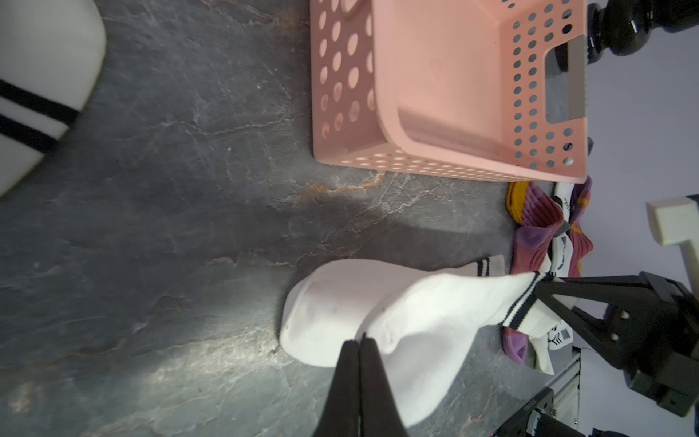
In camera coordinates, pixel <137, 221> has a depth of 11.3 cm.
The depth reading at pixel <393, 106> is 9.2 cm.
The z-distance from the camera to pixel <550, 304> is 22.8 cm.
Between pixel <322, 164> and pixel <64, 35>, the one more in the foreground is pixel <64, 35>.
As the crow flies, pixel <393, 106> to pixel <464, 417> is 33.2 cm.
